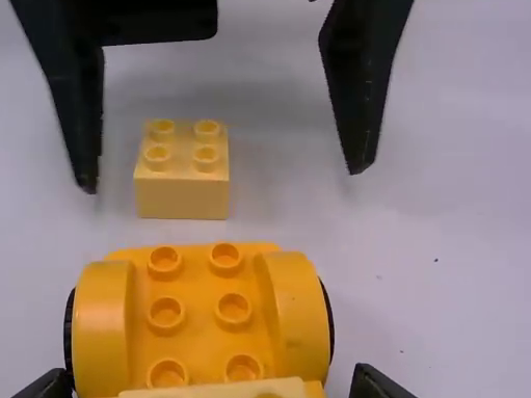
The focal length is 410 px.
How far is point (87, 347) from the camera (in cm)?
8.7
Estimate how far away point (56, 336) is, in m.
0.12
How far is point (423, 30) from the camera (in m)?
0.28
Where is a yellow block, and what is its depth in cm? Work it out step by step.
Pixel: (215, 313)
Edges: (72, 328), (325, 307)
Apparent size = √((325 − 72)² + (328 − 307)²) = 254 px
Actual size ≈ 5.7 cm
Depth = focal length × actual size / apparent size = 410 × 5.7 / 254 = 9.2 cm
